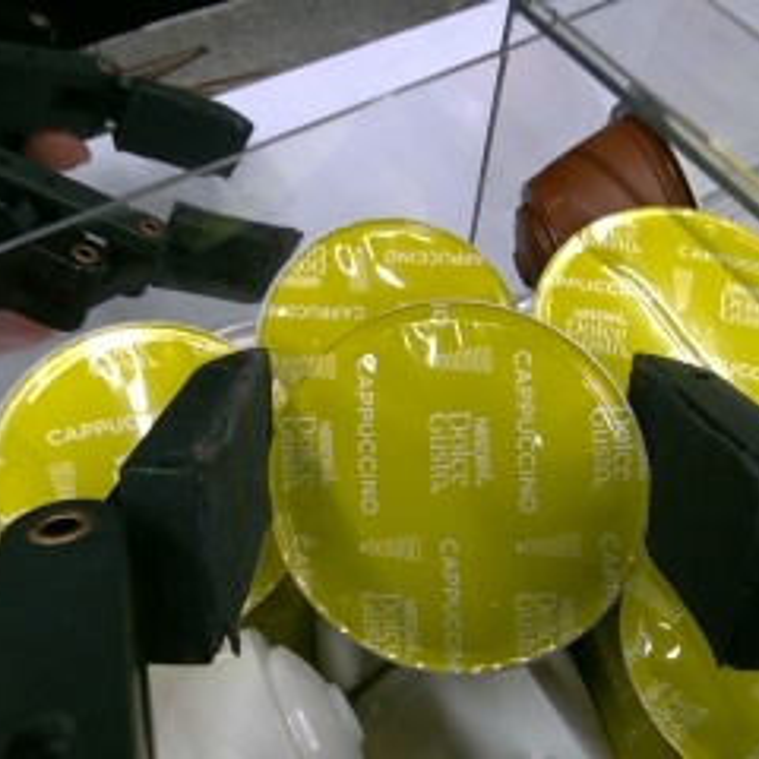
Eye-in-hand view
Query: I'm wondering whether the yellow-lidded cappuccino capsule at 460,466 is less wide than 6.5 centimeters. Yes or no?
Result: yes
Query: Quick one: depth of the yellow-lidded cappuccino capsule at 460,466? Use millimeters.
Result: Its depth is about 81 millimeters.
